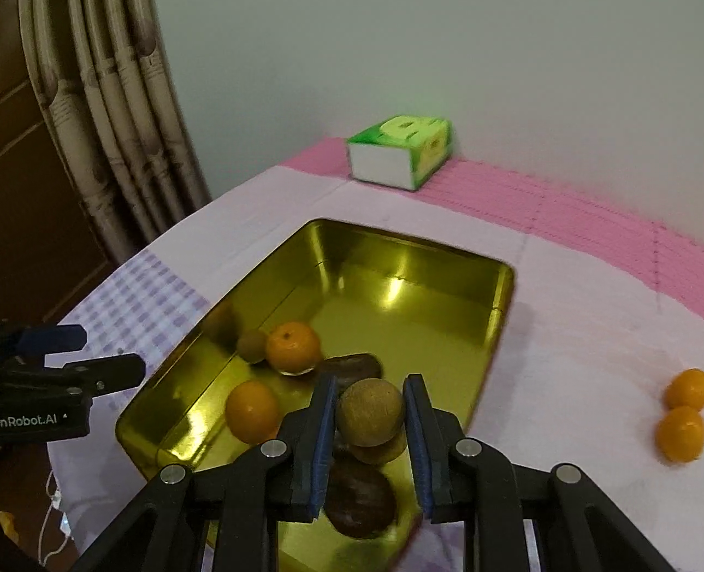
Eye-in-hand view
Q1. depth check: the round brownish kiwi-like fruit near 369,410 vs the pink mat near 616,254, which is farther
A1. the pink mat

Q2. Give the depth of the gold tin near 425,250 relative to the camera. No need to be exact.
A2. 10 inches

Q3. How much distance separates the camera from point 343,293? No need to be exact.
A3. 11 inches

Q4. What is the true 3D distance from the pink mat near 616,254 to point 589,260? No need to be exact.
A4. 2 inches

